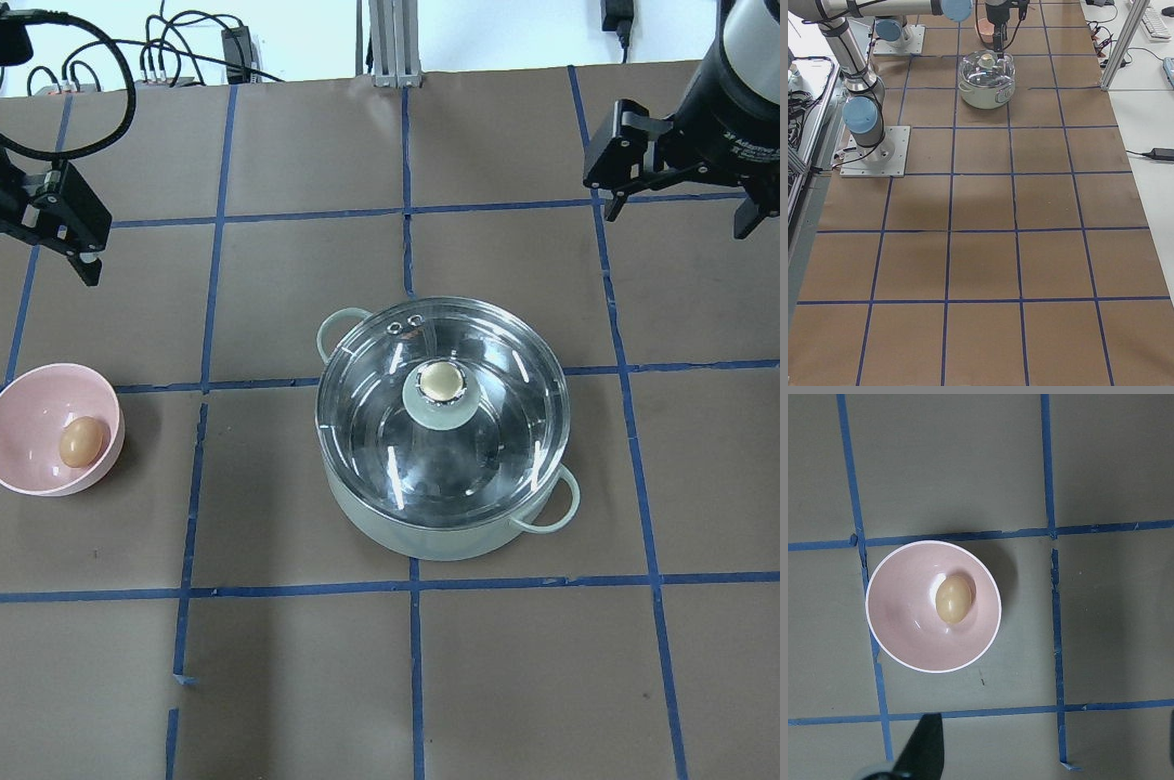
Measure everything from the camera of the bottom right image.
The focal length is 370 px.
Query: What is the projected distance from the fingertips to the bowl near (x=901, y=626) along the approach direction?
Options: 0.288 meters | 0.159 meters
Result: 0.288 meters
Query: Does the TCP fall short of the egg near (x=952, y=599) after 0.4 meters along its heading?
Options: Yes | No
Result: No
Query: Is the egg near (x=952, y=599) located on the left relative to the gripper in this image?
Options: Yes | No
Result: Yes
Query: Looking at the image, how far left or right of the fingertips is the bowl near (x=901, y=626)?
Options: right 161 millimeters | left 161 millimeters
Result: left 161 millimeters
